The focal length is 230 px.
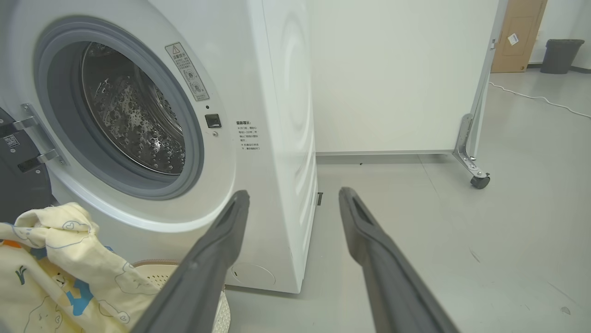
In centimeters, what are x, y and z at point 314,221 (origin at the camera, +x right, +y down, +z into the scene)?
(6.7, 19.7, 80.0)

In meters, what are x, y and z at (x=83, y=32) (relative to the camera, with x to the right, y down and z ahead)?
(-0.320, -0.201, 0.324)

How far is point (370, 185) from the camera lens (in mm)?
949

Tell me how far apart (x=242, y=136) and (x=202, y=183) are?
0.16 meters

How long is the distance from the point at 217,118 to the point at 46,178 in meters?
0.43

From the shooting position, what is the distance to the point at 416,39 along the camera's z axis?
76.7 centimetres

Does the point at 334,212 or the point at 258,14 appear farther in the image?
the point at 334,212

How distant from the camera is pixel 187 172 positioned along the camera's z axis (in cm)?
42.3

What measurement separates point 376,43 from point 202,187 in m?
0.74

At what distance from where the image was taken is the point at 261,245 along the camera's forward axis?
1.564 feet

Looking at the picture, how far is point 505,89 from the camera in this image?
5.485 ft

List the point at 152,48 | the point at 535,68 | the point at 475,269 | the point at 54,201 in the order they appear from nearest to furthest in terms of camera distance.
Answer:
the point at 152,48
the point at 54,201
the point at 475,269
the point at 535,68

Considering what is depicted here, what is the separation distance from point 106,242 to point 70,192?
6.74 inches

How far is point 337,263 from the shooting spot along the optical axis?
65.3 centimetres

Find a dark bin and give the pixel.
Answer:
[560,56]

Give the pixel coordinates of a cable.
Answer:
[535, 97]

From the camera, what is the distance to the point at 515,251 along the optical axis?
617 mm

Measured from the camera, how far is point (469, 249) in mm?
641
